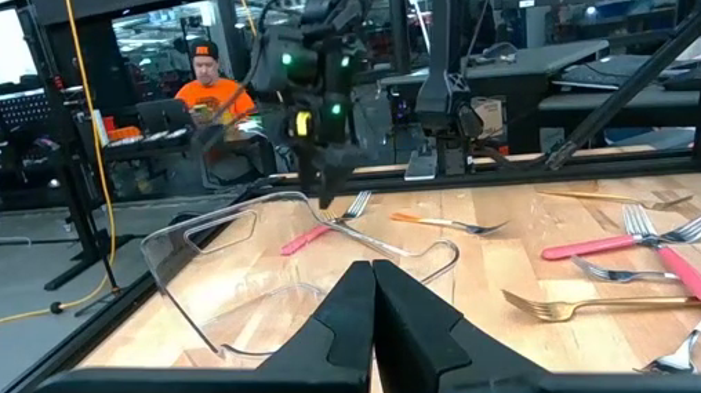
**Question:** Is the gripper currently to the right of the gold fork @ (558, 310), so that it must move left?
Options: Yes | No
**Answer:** No

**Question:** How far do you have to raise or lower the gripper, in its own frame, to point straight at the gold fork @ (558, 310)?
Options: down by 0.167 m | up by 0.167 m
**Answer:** down by 0.167 m

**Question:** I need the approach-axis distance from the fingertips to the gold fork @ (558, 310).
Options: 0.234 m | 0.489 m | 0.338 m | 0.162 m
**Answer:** 0.234 m

